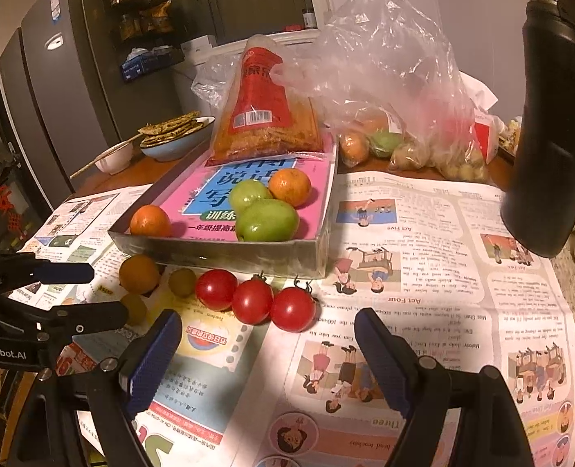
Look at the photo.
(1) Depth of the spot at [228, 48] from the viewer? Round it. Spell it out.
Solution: one hundred eight centimetres
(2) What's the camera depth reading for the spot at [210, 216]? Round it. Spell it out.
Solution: twenty-seven centimetres
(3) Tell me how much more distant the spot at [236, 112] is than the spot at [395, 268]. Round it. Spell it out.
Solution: sixteen centimetres
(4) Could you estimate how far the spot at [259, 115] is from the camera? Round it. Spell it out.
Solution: thirty-three centimetres
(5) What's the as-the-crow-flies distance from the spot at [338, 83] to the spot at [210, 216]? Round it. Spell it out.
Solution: twenty-four centimetres
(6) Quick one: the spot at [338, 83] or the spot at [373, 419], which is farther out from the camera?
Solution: the spot at [338, 83]
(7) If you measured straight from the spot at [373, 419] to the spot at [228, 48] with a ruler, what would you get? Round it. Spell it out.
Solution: one hundred fifty-three centimetres
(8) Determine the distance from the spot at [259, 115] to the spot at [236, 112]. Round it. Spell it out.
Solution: five centimetres
